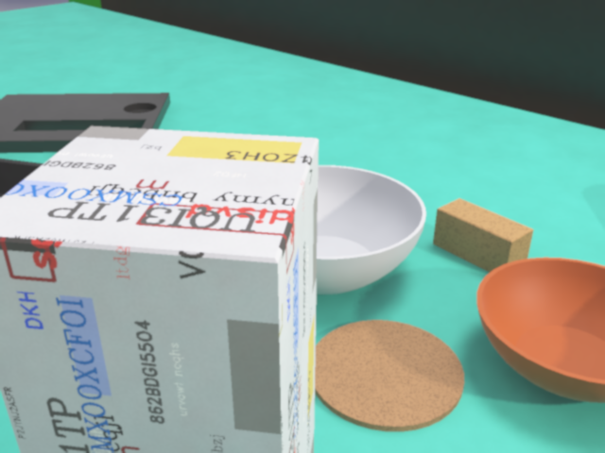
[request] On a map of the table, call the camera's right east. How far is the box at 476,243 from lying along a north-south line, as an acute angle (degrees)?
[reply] 40
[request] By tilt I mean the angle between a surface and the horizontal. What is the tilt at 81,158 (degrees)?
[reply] 0
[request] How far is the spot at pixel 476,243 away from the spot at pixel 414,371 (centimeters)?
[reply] 14
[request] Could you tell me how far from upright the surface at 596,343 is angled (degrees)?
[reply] 89
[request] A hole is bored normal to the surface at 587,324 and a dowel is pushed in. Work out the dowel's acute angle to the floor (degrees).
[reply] 54
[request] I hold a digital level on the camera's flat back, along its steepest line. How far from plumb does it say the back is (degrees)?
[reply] 29
